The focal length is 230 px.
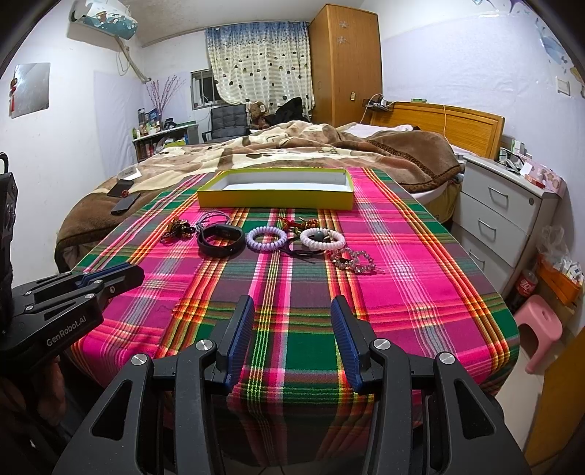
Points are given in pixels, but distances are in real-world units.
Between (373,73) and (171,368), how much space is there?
2.58 m

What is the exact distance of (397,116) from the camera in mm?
1561

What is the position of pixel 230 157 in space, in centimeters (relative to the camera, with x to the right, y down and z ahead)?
(-28.9, -41.8, 99.4)

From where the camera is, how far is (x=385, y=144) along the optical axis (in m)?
1.01

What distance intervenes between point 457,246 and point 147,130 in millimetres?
2981

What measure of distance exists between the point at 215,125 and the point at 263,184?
2.47 m

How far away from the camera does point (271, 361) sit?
149 millimetres

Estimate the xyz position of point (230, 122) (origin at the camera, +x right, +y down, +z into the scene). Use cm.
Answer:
(-73.7, -149.1, 236.9)

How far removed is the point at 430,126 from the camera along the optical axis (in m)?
1.21

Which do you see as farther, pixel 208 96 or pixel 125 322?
pixel 208 96

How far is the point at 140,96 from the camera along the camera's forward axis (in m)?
1.91

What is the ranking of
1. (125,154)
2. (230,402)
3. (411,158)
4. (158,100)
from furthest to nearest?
1. (158,100)
2. (125,154)
3. (411,158)
4. (230,402)

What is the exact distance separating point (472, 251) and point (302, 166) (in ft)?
2.71

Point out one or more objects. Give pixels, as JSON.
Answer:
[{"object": "black band", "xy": [221, 239]}]

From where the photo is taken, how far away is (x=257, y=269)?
0.798 feet

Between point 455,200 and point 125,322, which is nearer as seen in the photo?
point 125,322

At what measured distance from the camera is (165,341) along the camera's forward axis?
0.16 metres

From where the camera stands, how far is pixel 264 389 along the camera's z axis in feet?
0.43
